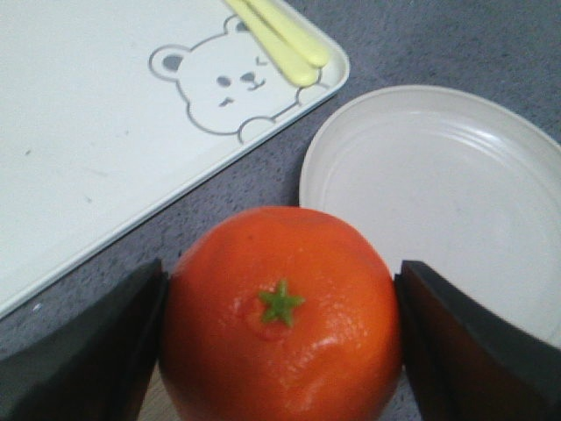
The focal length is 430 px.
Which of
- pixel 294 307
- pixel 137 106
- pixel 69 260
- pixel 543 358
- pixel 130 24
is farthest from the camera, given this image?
pixel 130 24

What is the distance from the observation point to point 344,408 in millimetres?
89

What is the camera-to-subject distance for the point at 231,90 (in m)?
0.300

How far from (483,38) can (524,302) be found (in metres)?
0.255

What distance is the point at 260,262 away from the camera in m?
0.099

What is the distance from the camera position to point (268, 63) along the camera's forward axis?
0.321m

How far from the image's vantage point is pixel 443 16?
405mm

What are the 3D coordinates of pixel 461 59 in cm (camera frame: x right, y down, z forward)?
(15.5, -11.4, 37.4)

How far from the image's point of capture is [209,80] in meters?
0.303

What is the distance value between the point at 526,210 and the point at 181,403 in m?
0.264

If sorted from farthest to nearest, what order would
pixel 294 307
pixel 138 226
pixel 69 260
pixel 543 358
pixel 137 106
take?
1. pixel 137 106
2. pixel 138 226
3. pixel 69 260
4. pixel 294 307
5. pixel 543 358

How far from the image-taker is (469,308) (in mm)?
86

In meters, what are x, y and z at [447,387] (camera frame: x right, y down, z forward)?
(0.034, 0.040, 0.089)

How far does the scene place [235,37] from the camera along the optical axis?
13.04 inches

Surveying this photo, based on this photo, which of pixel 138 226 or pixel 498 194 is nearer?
pixel 138 226

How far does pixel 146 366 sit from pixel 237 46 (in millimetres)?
271

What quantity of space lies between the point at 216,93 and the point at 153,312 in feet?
0.711

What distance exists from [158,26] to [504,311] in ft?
0.983

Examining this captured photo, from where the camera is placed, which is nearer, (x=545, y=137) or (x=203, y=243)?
(x=203, y=243)

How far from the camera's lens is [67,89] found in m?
0.277

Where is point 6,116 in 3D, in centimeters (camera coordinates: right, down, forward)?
(-16.3, -4.4, 25.8)

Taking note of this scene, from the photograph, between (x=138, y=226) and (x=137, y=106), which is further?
(x=137, y=106)
